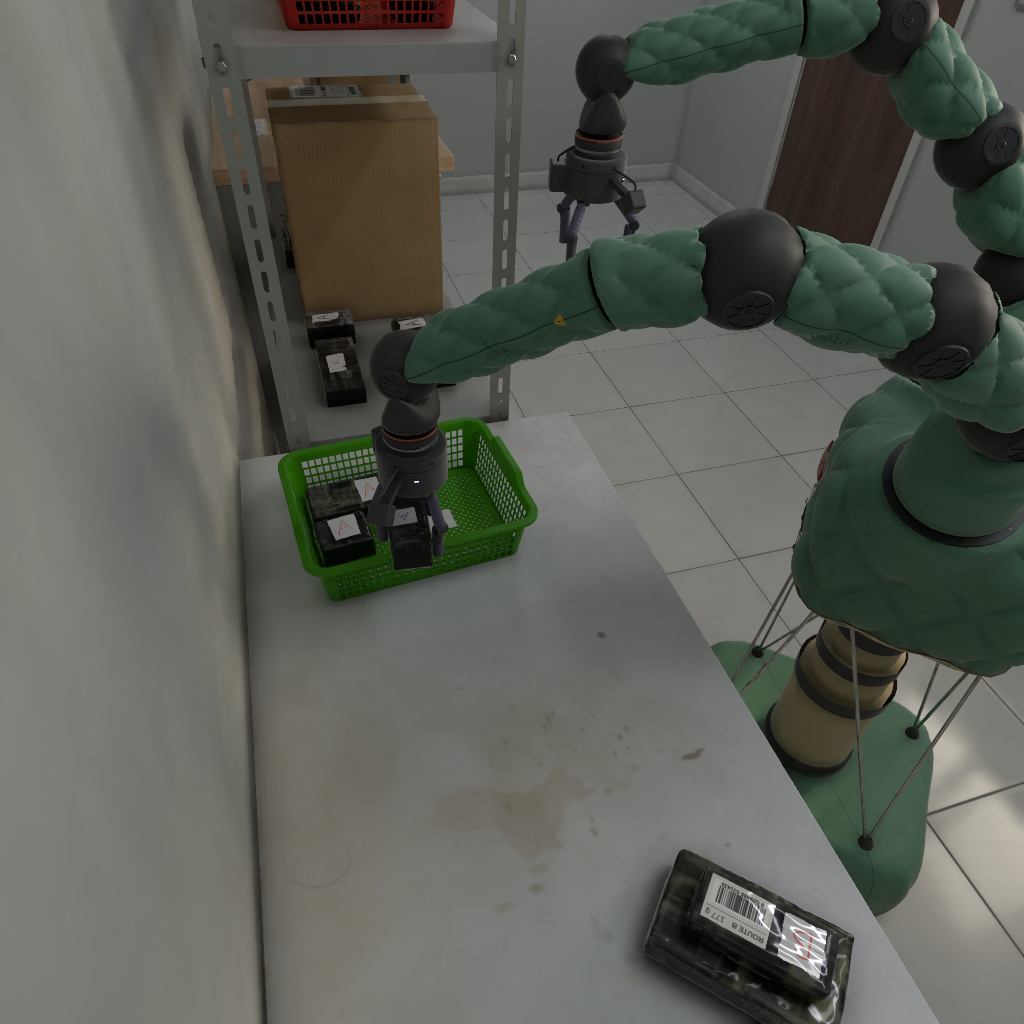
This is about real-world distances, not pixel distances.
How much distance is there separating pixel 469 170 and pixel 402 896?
13.651ft

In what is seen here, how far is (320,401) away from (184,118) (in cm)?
62.0

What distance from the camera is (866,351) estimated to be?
646mm

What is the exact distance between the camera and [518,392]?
2.755 meters

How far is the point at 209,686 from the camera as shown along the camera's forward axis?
0.695 m

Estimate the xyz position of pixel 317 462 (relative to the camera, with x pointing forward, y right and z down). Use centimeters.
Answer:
(124.1, -33.4, -8.5)

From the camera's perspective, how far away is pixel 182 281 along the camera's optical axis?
992 millimetres

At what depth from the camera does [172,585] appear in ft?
2.031

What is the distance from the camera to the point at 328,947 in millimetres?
706

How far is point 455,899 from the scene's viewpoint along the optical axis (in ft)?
2.433

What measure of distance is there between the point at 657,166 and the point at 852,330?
14.318 ft

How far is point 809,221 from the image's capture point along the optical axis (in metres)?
3.448

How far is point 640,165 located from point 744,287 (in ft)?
14.289

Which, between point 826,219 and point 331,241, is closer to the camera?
point 331,241

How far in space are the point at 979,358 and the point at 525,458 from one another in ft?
2.441

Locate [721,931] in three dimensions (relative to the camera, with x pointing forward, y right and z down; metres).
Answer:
(0.655, 0.190, 0.380)

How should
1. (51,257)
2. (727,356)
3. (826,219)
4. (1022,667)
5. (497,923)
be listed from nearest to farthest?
(51,257), (497,923), (1022,667), (727,356), (826,219)

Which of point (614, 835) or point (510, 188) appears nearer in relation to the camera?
point (614, 835)

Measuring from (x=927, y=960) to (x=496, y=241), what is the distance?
1.547 meters

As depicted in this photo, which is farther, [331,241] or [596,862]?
[331,241]

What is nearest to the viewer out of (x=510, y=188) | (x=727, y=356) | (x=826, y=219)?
(x=510, y=188)

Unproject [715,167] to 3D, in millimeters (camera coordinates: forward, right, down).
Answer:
(4096, 1152, -1951)

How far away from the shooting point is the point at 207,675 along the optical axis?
69.5 cm
